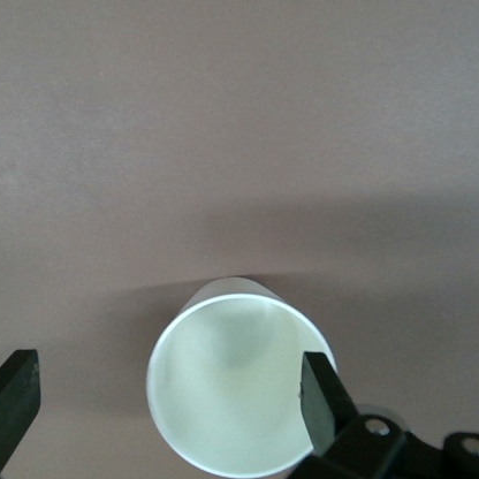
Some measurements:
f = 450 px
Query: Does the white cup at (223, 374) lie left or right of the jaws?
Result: right
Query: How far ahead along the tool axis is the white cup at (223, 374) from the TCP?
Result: ~87mm
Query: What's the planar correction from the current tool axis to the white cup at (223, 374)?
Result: 25mm to the right, then 41mm down
